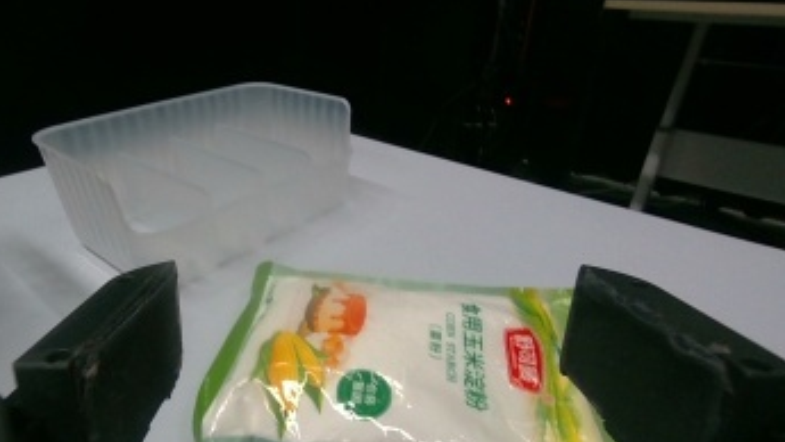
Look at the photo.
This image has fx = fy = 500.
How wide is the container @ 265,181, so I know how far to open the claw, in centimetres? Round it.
Something like 24 centimetres.
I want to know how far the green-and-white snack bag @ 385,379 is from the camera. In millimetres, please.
Somewhere near 239 millimetres.
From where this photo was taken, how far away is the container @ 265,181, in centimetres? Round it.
Close to 38 centimetres.
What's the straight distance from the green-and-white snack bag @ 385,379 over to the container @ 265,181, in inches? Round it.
Around 8 inches, point to point.
